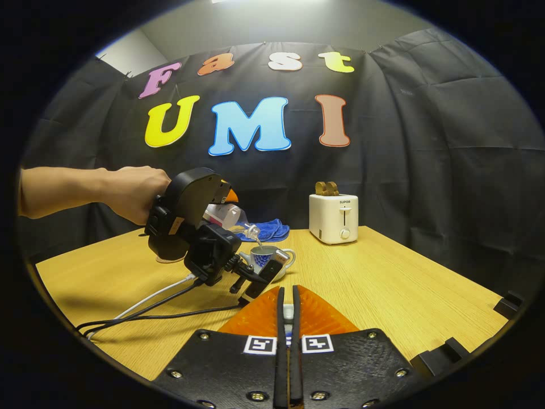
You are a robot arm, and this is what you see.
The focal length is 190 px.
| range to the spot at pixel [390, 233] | 68 cm |
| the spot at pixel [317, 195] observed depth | 64 cm |
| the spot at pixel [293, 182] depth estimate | 75 cm |
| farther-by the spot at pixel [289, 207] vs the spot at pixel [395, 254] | 38 cm |
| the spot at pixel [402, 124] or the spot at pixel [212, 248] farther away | The spot at pixel [402, 124] |
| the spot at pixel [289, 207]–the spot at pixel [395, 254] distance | 48 cm |
